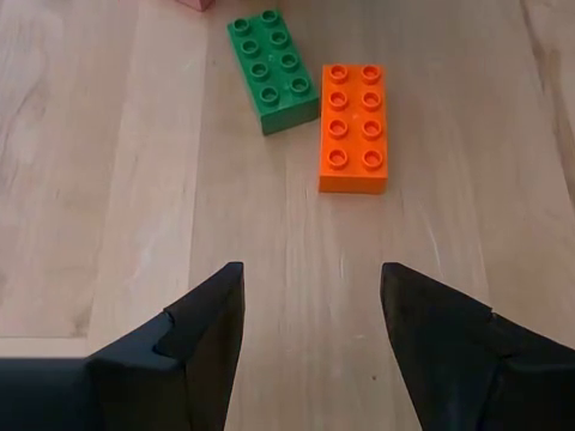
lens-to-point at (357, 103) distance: 193 millimetres
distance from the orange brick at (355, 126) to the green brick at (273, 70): 53 millimetres
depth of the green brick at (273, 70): 202 millimetres
